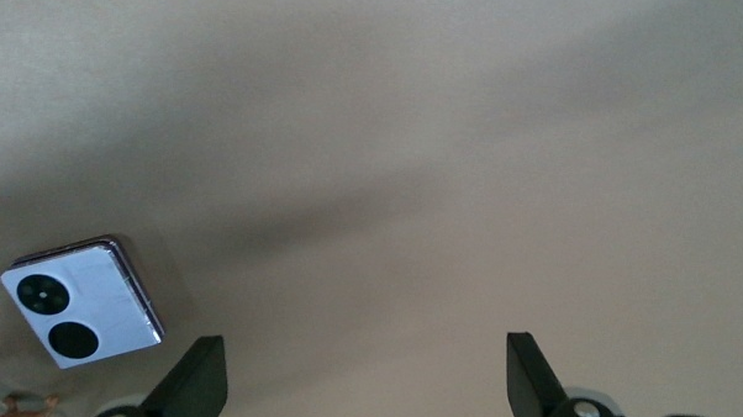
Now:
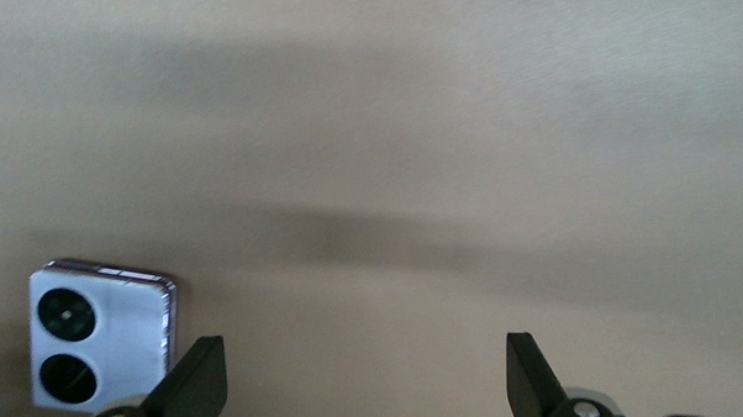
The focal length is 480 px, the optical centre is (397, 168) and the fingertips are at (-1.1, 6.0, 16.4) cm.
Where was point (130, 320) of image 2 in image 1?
[93, 278]
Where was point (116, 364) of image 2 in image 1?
[102, 315]
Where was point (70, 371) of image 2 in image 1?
[72, 334]
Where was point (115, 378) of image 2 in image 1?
[107, 325]
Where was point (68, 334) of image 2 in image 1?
[53, 308]
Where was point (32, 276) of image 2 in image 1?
[3, 277]
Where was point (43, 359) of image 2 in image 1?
[47, 333]
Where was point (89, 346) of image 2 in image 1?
[74, 310]
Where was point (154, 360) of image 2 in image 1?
[128, 300]
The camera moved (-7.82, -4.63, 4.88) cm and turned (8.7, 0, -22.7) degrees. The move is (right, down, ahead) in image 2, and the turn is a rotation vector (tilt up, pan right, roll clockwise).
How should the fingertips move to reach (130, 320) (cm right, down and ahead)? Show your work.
Same point in image 1: (93, 278)
Lens distortion: small
Corrected for the turn = (93, 278) rotated by (-8.7, 0, 22.7) degrees = (51, 224)
Parallax in y = 224 - 320 = -96 px
Pixels from centre = 224 - 168 = 56 px
Depth = (focal length · move down - pixels from centre · move ahead) / parallax = (480 · (-4.63) - 56 · 4.88) / (-96) = (-2222.4 - 273.28) / (-96) = -2495.68 / (-96) = 26.0 cm
Right of the camera ≈ -14.7 cm
Down from the camera ≈ 8.3 cm
From the fingertips = (right, down, depth) - fingertips = (-14.7, 8.3, 26.0) - (-1.1, 6.0, 16.4) = (-13.6, 2.3, 9.6) cm
Would closing now pinch that exact spot? no
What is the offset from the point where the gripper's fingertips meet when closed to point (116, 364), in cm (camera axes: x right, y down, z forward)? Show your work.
Same point in image 1: (102, 315)
Lens distortion: small
Corrected for the turn = (102, 315) rotated by (-8.7, 0, 22.7) degrees = (40, 263)
Parallax in y = 263 - 364 = -101 px
Pixels from centre = 263 - 168 = 95 px
Depth = (focal length · move down - pixels from centre · move ahead) / parallax = (480 · (-4.63) - 95 · 4.88) / (-101) = (-2222.4 - 463.6) / (-101) = -2686 / (-101) = 26.6 cm
Right of the camera ≈ -15.9 cm
Down from the camera ≈ 11.0 cm
From the fingertips = (right, down, depth) - fingertips = (-15.9, 11.0, 26.6) - (-1.1, 6.0, 16.4) = (-14.8, 5.0, 10.2) cm
Would closing now pinch that exact spot? no
